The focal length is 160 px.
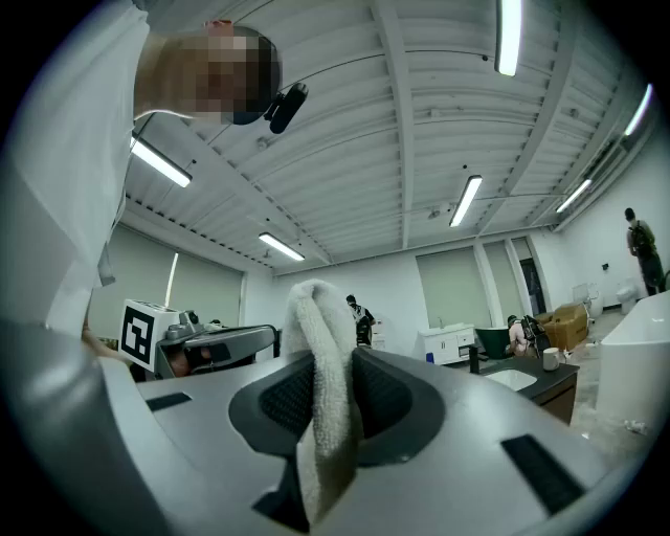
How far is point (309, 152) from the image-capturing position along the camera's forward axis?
60.92 inches

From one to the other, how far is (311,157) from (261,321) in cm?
423.9

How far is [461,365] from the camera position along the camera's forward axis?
2349 millimetres

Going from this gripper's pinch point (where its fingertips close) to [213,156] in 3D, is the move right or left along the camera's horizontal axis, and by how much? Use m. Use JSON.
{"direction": "left", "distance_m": 1.446}

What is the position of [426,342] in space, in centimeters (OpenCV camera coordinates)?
(173.7, 149.6, 270.8)

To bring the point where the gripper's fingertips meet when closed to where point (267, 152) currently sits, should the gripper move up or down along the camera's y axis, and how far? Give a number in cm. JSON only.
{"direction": "up", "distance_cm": 134.8}

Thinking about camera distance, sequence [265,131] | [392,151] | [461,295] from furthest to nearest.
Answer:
[461,295] → [392,151] → [265,131]

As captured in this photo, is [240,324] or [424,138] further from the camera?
[240,324]

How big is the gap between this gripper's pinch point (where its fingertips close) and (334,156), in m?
2.033

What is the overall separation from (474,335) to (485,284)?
4.339ft

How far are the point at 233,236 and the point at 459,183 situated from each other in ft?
13.988

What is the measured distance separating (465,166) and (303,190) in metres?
2.351

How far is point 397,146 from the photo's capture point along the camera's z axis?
149.5 centimetres

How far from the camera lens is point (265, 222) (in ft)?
8.717

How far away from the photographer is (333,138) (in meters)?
1.415

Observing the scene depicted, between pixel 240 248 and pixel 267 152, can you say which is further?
pixel 240 248

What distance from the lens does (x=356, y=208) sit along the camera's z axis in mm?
2548

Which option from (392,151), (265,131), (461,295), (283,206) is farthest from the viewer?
(461,295)

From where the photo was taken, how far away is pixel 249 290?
3.985 metres

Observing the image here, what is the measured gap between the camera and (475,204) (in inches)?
93.58

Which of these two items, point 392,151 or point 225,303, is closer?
point 392,151

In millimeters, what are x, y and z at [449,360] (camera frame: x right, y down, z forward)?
(2175, 1835, 2448)

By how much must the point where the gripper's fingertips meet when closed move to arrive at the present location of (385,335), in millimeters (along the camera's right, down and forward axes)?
(1104, 1537, 3312)

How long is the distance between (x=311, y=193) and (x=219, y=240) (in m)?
2.476

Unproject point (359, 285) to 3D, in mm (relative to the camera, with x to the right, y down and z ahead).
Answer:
(535, 461, 3953)

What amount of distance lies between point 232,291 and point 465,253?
607.6cm

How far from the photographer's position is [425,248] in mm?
3661
